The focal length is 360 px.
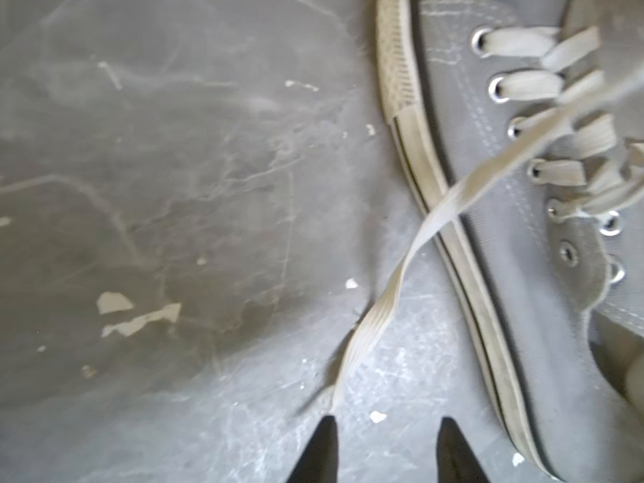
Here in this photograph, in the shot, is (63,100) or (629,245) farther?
(63,100)

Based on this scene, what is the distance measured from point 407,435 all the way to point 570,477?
0.071 metres

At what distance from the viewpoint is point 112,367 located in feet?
0.445

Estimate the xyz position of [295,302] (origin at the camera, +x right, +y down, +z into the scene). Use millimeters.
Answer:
(-9, 22, 146)

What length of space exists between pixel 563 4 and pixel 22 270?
0.645ft

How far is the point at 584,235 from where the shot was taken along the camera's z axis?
0.110 meters

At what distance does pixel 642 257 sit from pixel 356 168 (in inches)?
4.27

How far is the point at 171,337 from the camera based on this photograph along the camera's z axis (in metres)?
0.138

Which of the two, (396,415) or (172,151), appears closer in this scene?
(172,151)

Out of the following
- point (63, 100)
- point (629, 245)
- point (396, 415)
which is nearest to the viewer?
point (629, 245)

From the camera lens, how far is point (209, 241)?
13.9 cm

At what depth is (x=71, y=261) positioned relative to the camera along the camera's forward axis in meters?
0.131

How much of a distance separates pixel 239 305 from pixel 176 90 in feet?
0.242

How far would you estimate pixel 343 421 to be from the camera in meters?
0.154

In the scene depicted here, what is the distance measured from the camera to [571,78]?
0.372 feet

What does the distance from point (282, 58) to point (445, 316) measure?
12.2 centimetres

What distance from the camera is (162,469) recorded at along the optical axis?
141 mm

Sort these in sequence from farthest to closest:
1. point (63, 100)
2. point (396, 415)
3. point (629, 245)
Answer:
1. point (396, 415)
2. point (63, 100)
3. point (629, 245)

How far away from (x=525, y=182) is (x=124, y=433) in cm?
16.5

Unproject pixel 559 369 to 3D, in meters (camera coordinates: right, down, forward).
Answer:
(0.097, 0.049, 0.135)

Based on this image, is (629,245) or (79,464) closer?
(629,245)

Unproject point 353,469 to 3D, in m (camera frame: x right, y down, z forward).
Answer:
(0.015, 0.091, 0.156)

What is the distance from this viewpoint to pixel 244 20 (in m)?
0.136
